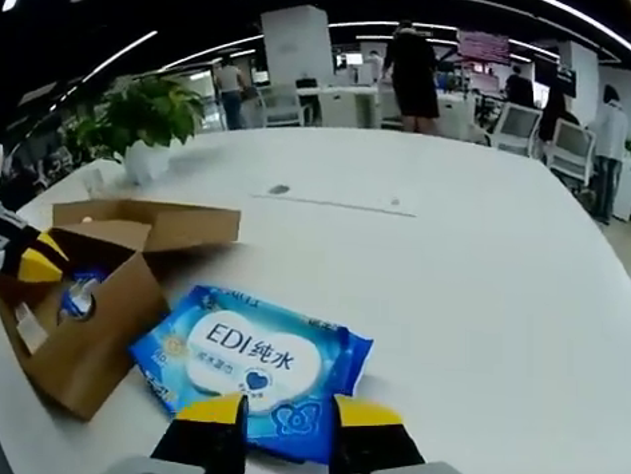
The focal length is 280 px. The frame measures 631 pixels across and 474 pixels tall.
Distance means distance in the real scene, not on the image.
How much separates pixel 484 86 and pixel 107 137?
3.430 m

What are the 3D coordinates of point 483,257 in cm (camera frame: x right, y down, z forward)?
(21.9, 2.2, 32.2)

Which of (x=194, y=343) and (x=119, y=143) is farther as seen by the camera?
(x=119, y=143)

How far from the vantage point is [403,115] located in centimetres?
250.8

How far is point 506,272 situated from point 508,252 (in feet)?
0.161

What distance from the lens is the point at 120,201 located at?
0.450 m

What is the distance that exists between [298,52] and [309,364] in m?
5.967

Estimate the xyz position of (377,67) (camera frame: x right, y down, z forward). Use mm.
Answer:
(1271, -3282, 4701)

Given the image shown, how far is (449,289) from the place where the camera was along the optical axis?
28.1 cm

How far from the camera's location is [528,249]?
12.99 inches

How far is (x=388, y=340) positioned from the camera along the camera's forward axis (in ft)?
0.769

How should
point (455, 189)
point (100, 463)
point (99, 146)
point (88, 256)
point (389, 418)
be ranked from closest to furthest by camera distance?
point (389, 418) < point (100, 463) < point (88, 256) < point (455, 189) < point (99, 146)

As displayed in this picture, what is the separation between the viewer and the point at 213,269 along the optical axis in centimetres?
33.6

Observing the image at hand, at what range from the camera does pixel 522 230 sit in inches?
14.62

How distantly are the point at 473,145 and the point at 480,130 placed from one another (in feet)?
5.775

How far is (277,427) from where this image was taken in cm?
14.9

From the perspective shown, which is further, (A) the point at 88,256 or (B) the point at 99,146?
(B) the point at 99,146

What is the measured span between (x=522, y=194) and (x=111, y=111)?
3.124 feet

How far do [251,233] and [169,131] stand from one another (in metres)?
0.473

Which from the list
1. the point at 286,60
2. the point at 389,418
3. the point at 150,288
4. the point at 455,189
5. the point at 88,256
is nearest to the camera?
the point at 389,418

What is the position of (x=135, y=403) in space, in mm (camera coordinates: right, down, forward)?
(-155, 144, 178)

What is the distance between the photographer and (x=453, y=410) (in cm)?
17.0

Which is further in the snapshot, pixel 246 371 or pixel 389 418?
pixel 246 371
